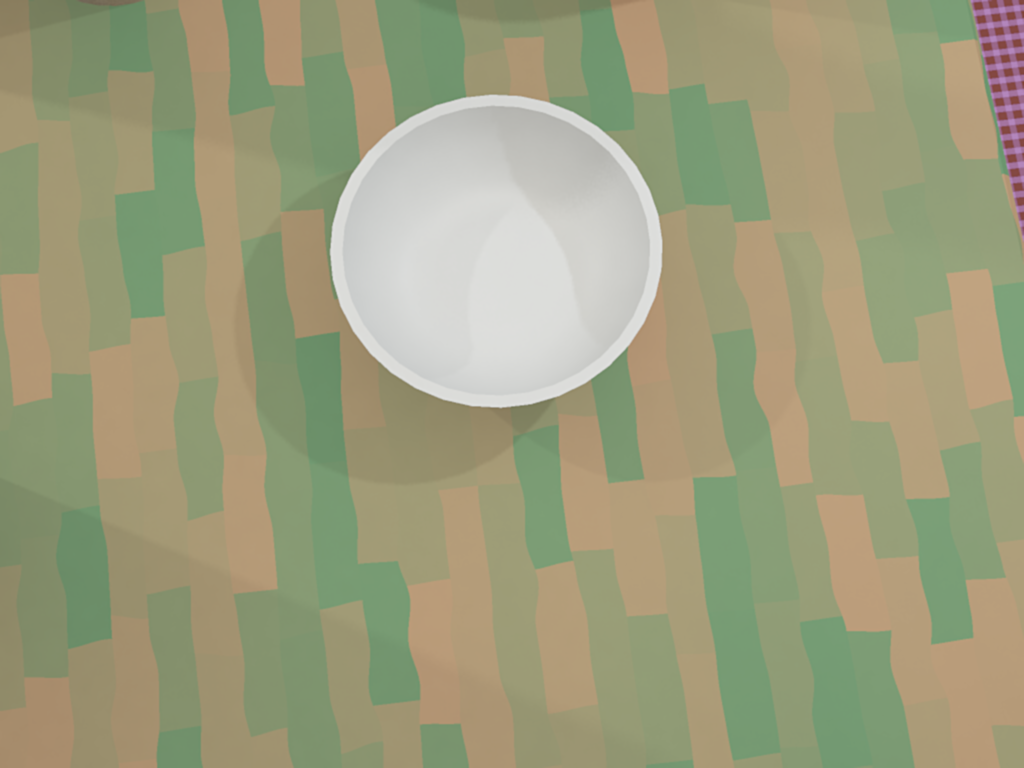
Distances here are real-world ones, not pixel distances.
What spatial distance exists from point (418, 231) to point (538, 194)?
0.110 feet

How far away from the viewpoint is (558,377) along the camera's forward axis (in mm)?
456

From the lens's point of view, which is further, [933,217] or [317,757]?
[933,217]

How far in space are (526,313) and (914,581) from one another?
0.396ft

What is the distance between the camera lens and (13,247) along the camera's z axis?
0.485m

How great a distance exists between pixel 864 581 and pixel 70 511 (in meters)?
0.203

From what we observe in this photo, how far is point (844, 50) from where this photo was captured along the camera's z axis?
1.641 ft

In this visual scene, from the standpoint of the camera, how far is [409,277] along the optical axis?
0.477 meters

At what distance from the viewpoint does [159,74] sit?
0.499 meters

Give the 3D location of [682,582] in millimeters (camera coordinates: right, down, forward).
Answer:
(43, 50, 460)

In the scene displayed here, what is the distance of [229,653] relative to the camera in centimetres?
45.5

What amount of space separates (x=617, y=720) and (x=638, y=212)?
128 millimetres

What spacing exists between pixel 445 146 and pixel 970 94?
0.145m

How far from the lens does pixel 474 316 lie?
47.5 centimetres

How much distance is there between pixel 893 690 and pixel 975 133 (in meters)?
0.153

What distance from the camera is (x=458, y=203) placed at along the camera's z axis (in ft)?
1.585

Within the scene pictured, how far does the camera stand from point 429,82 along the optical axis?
19.60 inches

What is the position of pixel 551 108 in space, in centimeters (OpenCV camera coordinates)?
(1.0, -7.1, 46.9)

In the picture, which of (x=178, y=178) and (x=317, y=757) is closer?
(x=317, y=757)

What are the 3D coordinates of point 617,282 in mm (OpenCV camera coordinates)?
(27, -26, 470)
